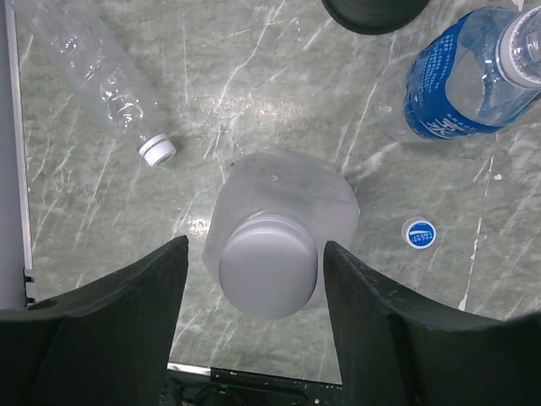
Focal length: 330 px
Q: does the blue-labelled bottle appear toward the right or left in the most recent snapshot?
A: right
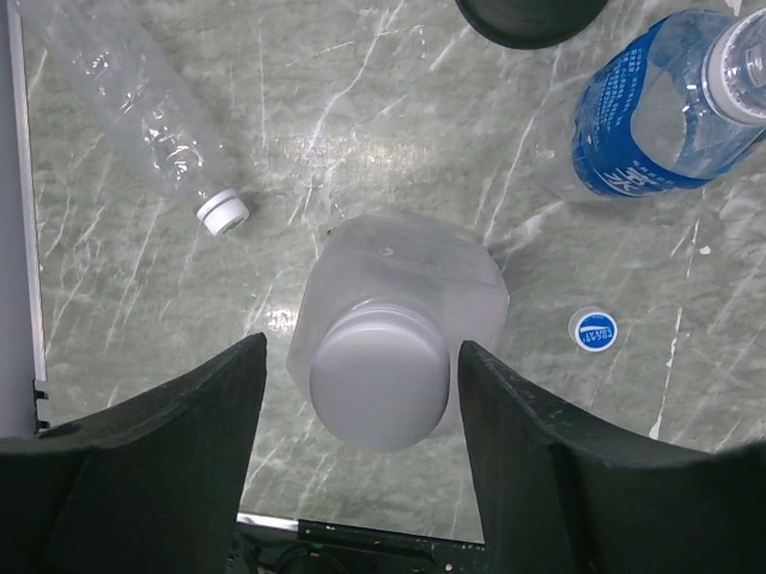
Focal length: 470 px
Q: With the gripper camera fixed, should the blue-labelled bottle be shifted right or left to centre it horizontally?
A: left
